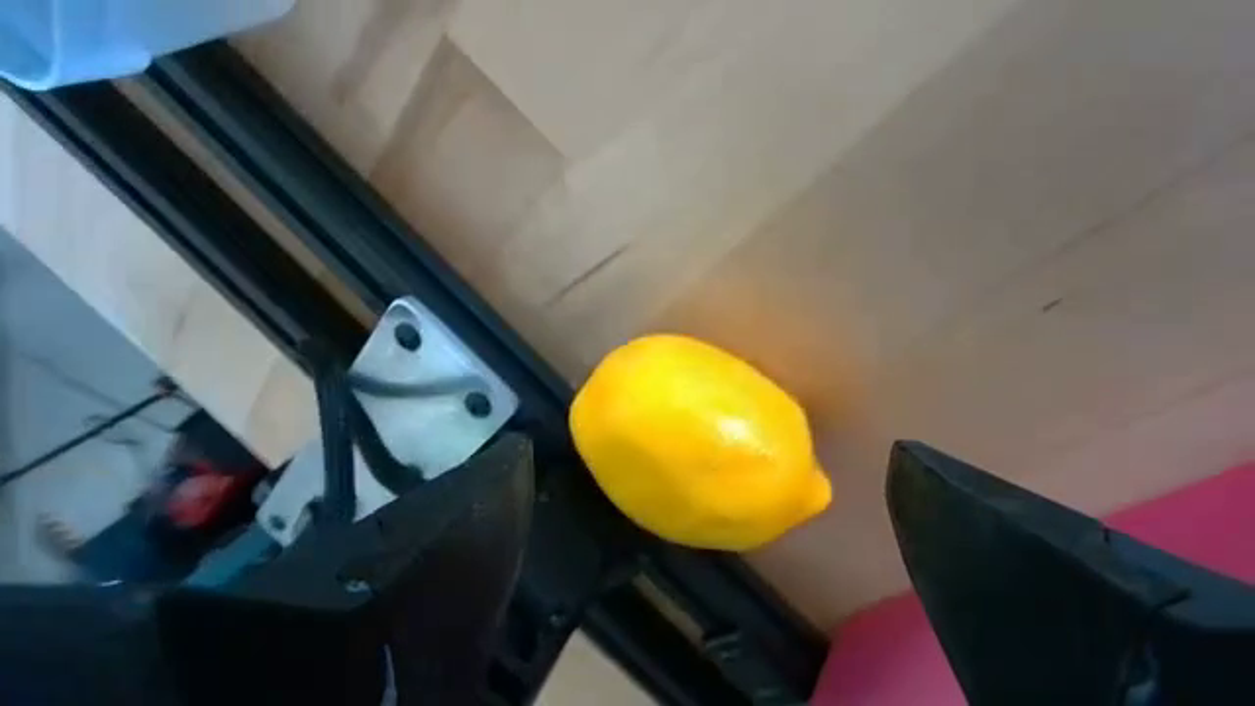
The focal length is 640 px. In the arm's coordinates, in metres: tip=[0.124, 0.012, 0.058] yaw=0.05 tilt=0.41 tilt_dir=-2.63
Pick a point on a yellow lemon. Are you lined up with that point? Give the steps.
Yellow lemon: pixel (691, 432)
Where the gripper would land: (774, 296)
Error right in the picture ≈ -0.010 m
Error up in the picture ≈ -0.022 m
Picture right, in the arm's axes = (cos(yaw), sin(yaw)) = (cos(0.05), sin(0.05)) = (0.999, 0.050)
Picture up, in the arm's axes = (-sin(yaw), cos(yaw)) = (-0.050, 0.999)
Move = error right × picture right + error up × picture up = -0.010 × (0.999, 0.050) + (-0.022) × (-0.050, 0.999) = (-0.009, -0.022) m
Target = tip + move = (0.124, 0.012) + (-0.009, -0.022) = (0.115, -0.010) m
Length of the move = √((-0.009)² + (-0.022)²) = 0.024 m
Lined up (within 0.02 m)? 0.024 ≥ 0.02, so no
